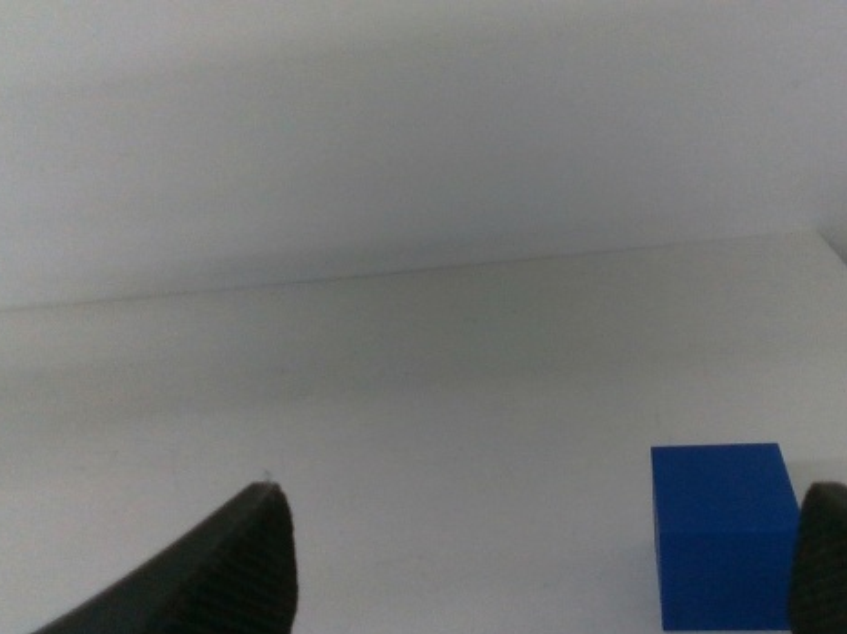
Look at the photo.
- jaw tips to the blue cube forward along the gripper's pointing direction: 5.7 in
